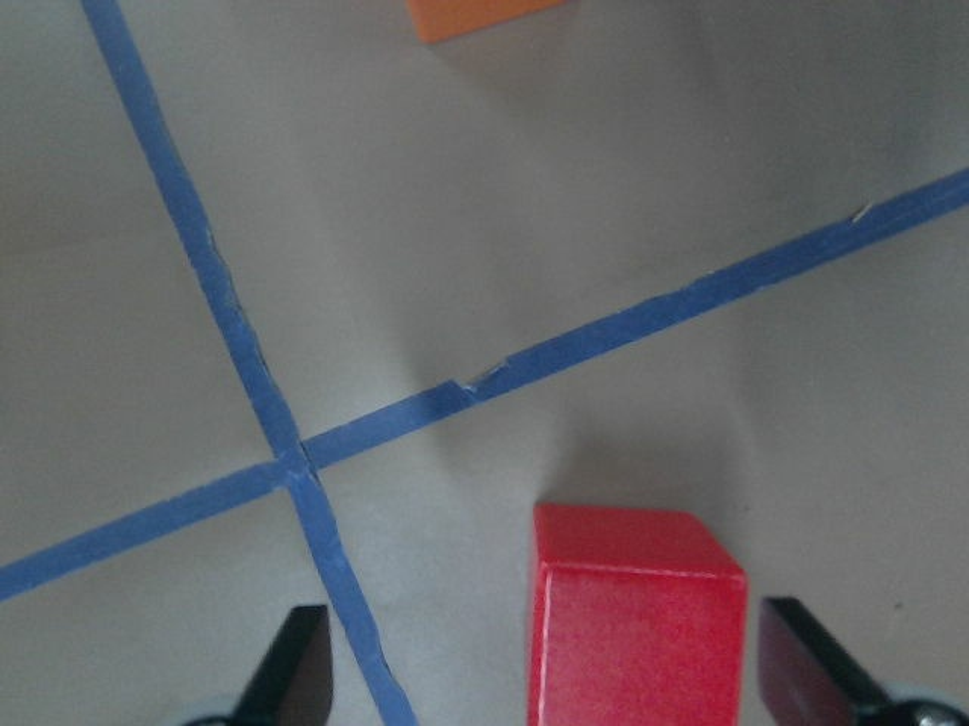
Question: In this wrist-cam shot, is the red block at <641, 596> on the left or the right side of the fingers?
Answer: right

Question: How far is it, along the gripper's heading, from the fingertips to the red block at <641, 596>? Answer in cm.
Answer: 0.6 centimeters

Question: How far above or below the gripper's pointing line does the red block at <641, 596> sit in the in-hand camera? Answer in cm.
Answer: up 0.2 centimeters

